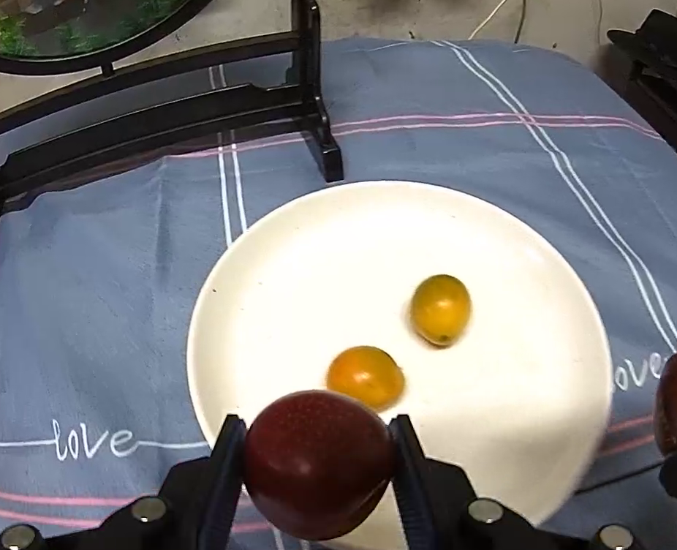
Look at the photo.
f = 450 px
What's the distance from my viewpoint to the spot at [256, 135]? 42.9 cm.
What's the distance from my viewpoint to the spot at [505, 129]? 42.2 cm.
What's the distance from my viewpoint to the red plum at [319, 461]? 9.2 cm.
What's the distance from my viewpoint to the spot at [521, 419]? 24.5 cm.
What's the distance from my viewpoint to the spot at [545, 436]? 23.5 cm.
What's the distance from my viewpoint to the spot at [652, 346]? 27.8 cm.
